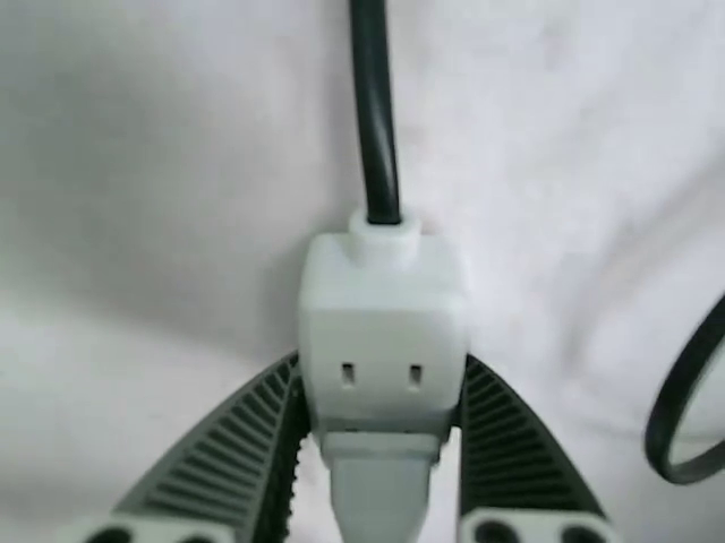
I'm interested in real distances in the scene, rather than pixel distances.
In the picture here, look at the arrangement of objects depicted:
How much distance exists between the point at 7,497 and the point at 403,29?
0.230 metres

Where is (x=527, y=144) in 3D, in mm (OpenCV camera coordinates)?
(36, -29, 113)

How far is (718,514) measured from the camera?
19.9 cm

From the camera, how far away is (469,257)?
13.2 centimetres

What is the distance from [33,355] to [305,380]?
10.1 centimetres

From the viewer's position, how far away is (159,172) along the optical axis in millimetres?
120

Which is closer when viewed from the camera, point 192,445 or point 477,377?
point 192,445

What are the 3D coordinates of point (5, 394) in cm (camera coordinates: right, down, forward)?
(-11.9, 4.0, 17.0)

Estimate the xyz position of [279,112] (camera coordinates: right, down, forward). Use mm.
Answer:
(-18, -35, 110)

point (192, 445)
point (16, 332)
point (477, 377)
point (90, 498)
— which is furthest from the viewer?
point (90, 498)

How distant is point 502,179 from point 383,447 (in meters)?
0.067

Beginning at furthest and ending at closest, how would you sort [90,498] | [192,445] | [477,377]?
[90,498] > [477,377] > [192,445]

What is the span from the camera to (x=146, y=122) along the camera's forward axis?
0.112 meters

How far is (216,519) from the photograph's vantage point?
80mm

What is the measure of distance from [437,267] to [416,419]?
35 mm

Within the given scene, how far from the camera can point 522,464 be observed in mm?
91

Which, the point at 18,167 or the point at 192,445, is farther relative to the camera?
the point at 18,167

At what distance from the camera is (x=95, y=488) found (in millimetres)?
202

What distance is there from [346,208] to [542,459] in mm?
69

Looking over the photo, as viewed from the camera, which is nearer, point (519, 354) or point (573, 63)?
point (573, 63)

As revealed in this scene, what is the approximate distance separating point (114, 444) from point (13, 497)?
2.39 inches

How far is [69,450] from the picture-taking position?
19.0 centimetres

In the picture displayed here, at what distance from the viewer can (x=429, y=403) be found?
0.113m
